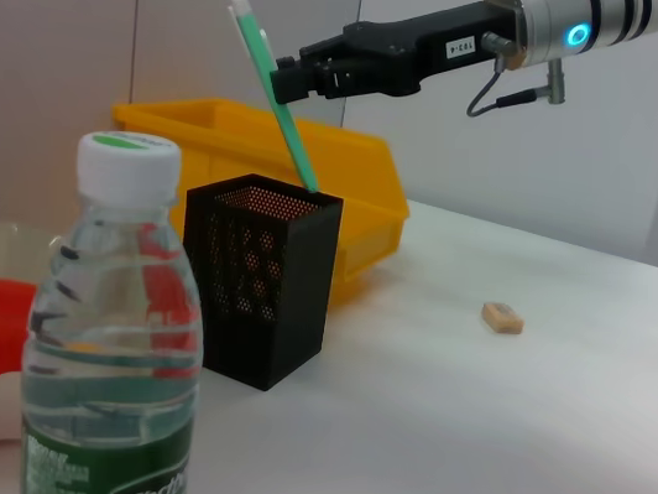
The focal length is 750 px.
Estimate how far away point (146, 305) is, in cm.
24.7
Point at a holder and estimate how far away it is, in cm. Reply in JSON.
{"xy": [265, 276], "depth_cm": 43.7}
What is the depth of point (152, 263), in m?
0.25
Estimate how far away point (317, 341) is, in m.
0.51
